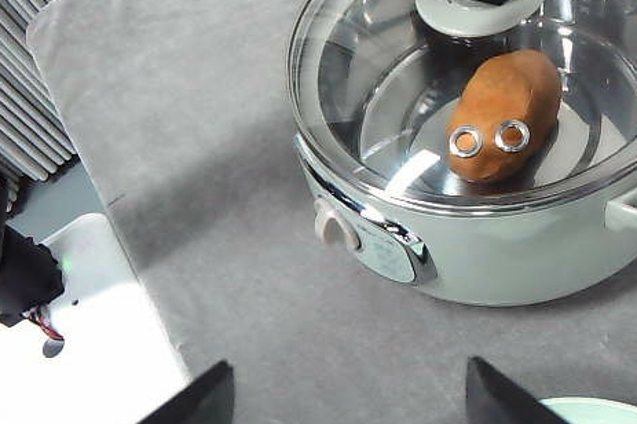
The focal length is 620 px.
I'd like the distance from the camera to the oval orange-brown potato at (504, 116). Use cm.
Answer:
about 36.6 centimeters
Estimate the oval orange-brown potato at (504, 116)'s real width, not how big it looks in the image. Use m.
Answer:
about 0.061 meters
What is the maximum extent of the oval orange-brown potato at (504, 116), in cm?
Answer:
about 9.0 centimeters
